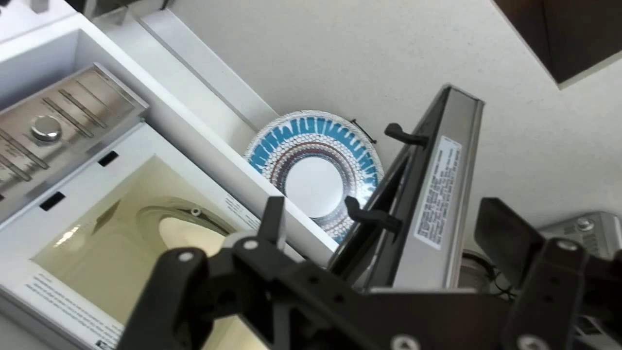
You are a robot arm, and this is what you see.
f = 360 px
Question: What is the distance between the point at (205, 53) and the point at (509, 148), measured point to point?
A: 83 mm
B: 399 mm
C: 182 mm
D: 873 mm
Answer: D

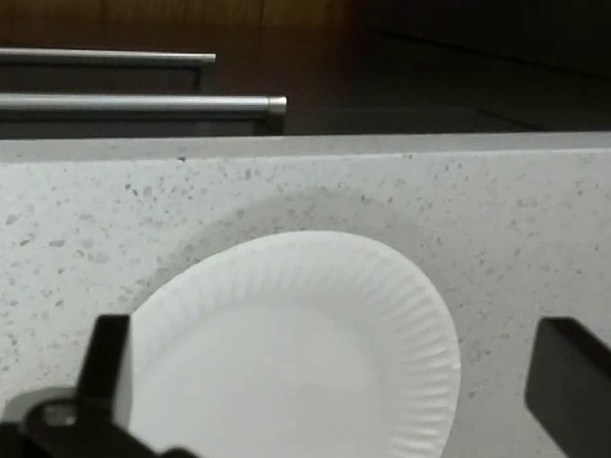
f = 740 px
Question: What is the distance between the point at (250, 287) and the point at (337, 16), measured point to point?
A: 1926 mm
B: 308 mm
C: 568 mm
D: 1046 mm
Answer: D

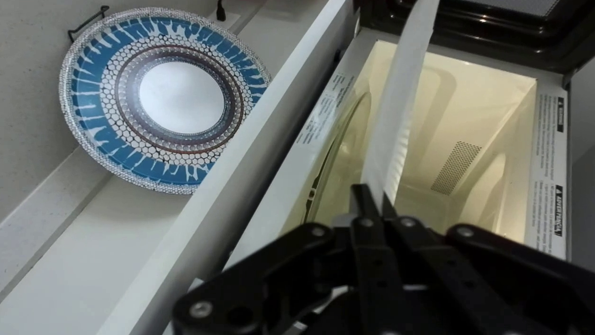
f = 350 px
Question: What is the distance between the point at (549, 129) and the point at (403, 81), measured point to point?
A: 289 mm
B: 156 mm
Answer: A

